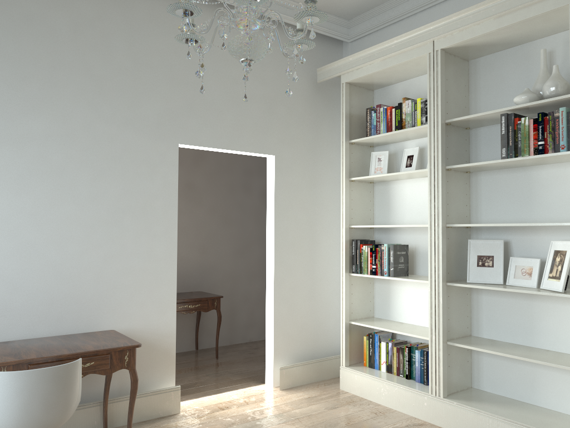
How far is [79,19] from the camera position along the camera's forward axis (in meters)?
3.38

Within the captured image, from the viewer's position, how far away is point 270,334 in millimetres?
4295

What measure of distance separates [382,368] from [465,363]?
0.70m

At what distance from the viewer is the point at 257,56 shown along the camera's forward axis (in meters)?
1.87

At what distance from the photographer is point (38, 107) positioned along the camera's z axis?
321 centimetres

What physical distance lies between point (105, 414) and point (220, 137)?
218 centimetres

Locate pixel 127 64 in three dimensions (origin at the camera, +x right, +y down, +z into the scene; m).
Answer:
(-1.14, -1.08, 3.57)

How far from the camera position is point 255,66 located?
4225 mm

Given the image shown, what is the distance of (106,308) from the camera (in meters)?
3.42

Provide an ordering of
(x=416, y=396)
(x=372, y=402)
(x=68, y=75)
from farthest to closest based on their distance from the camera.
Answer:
1. (x=372, y=402)
2. (x=416, y=396)
3. (x=68, y=75)

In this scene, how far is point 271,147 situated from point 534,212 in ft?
6.97

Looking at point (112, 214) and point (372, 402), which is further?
point (372, 402)

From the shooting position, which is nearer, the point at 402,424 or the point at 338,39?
the point at 402,424

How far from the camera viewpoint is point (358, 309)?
432cm

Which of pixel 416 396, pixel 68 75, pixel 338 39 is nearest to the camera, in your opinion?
pixel 68 75

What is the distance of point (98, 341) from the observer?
299 cm

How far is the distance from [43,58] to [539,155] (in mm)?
3189

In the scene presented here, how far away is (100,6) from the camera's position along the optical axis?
346 centimetres

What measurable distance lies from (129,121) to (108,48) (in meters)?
0.52

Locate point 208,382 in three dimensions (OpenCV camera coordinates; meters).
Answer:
(-0.68, 1.49, 4.39)

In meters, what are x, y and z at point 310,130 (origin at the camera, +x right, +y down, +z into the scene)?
(0.23, -0.78, 4.57)

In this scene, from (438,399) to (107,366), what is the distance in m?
2.20
